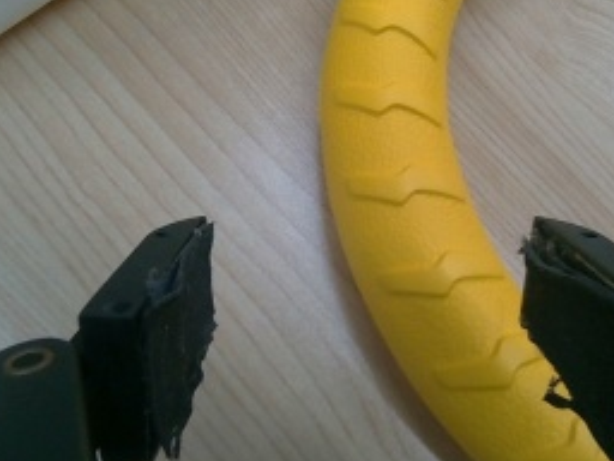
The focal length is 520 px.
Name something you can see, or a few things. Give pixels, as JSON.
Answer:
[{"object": "ring", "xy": [416, 212]}]

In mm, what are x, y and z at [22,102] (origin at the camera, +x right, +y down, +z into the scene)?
(-102, -46, 188)

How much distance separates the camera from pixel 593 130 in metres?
0.188

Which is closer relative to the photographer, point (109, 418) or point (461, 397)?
point (109, 418)

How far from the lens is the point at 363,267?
145 mm

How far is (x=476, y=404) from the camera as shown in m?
0.129

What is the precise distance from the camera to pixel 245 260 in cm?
17.5

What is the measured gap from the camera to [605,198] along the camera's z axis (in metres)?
0.182

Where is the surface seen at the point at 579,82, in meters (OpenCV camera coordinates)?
(0.103, -0.056, 0.192)

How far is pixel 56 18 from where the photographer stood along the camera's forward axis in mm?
197

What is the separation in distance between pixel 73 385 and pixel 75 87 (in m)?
0.156

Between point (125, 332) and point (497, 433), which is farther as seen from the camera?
point (497, 433)

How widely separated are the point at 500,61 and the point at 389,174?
8.9 cm

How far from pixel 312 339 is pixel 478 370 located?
2.26 inches

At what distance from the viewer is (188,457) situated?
0.160m

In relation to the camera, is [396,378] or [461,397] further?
[396,378]

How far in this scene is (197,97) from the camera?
189mm

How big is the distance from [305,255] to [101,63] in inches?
4.09
